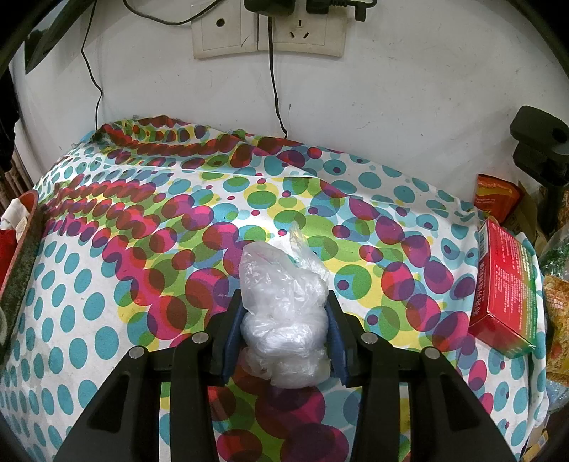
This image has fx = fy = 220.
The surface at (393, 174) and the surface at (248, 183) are 15.4 centimeters apart.
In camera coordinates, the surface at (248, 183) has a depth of 19.8 centimeters.
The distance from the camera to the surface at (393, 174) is 21.0 centimeters.
